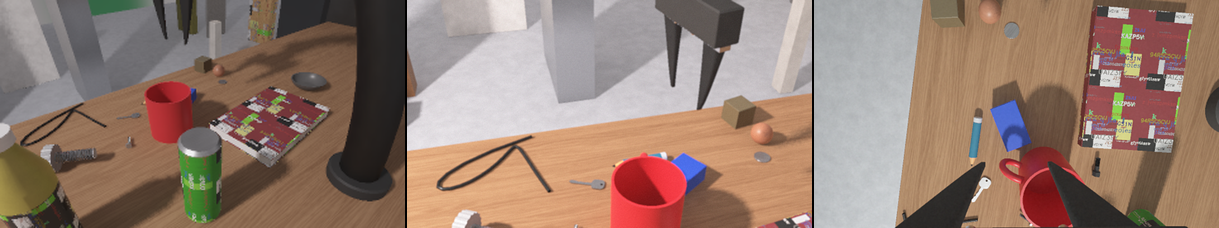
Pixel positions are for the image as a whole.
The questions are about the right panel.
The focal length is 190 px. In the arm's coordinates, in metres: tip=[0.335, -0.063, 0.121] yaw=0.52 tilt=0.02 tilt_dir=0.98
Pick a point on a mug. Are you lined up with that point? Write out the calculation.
Mug: at (1040, 187)
Spot straight below the gripper: (1015, 133)
Offset right in the picture: about 0.045 m
Offset up in the picture: about -0.103 m
Picture right, in the arm's axes = (cos(yaw), sin(yaw)) = (cos(0.52), sin(0.52)) = (0.868, 0.497)
Picture up, in the arm's axes = (-sin(yaw), cos(yaw)) = (-0.497, 0.868)
Move = offset right * picture right + offset up * picture up = 0.045 * (0.868, 0.497) + (-0.103) * (-0.497, 0.868) = (0.090, -0.067) m
Goal = tip + move = (0.335, -0.063) + (0.090, -0.067) = (0.425, -0.130) m
Distance to move = sqrt(0.090^2 + (-0.067)^2) = 0.112 m
Lined up (within 0.02 m)? 0.112 >= 0.02, so no
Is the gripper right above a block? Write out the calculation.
Block: at (1011, 125)
Spot straight below the gripper: (1015, 133)
Offset right in the picture: about -0.006 m
Offset up in the picture: about 0.012 m
Picture right, in the arm's axes = (cos(yaw), sin(yaw)) = (cos(0.52), sin(0.52)) = (0.868, 0.497)
Picture up, in the arm's axes = (-sin(yaw), cos(yaw)) = (-0.497, 0.868)
Move = offset right * picture right + offset up * picture up = -0.006 * (0.868, 0.497) + 0.012 * (-0.497, 0.868) = (-0.011, 0.007) m
Goal = tip + move = (0.335, -0.063) + (-0.011, 0.007) = (0.324, -0.056) m
Distance to move = sqrt((-0.011)^2 + 0.007^2) = 0.013 m
Lined up (within 0.02 m)? 0.013 < 0.02, so yes
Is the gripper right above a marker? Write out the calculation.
Marker: at (974, 138)
Spot straight below the gripper: (1015, 133)
Offset right in the picture: about -0.066 m
Offset up in the picture: about -0.013 m
Picture right, in the arm's axes = (cos(yaw), sin(yaw)) = (cos(0.52), sin(0.52)) = (0.868, 0.497)
Picture up, in the arm's axes = (-sin(yaw), cos(yaw)) = (-0.497, 0.868)
Move = offset right * picture right + offset up * picture up = -0.066 * (0.868, 0.497) + (-0.013) * (-0.497, 0.868) = (-0.051, -0.044) m
Goal = tip + move = (0.335, -0.063) + (-0.051, -0.044) = (0.284, -0.107) m
Distance to move = sqrt((-0.051)^2 + (-0.044)^2) = 0.067 m
Lined up (within 0.02 m)? 0.067 >= 0.02, so no
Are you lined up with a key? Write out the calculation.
Key: at (983, 185)
Spot straight below the gripper: (1015, 133)
Offset right in the picture: about -0.057 m
Offset up in the picture: about -0.100 m
Picture right, in the arm's axes = (cos(yaw), sin(yaw)) = (cos(0.52), sin(0.52)) = (0.868, 0.497)
Picture up, in the arm's axes = (-sin(yaw), cos(yaw)) = (-0.497, 0.868)
Move = offset right * picture right + offset up * picture up = -0.057 * (0.868, 0.497) + (-0.100) * (-0.497, 0.868) = (0.000, -0.115) m
Goal = tip + move = (0.335, -0.063) + (0.000, -0.115) = (0.335, -0.178) m
Distance to move = sqrt(0.000^2 + (-0.115)^2) = 0.115 m
Lined up (within 0.02 m)? 0.115 >= 0.02, so no
